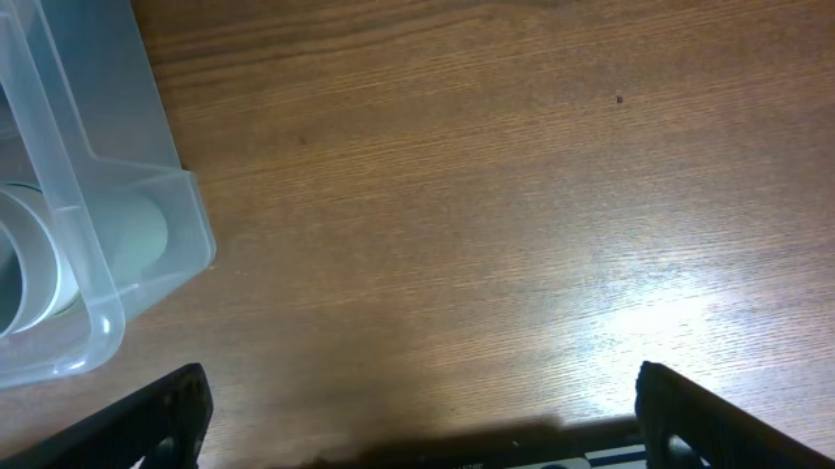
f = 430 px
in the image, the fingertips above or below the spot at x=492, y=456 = Above.
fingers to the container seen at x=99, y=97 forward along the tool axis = 9.0 inches.
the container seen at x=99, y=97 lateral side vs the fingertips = Left.
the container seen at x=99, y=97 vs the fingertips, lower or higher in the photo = Higher.
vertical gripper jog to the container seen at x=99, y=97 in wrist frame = Up 1.5 inches.
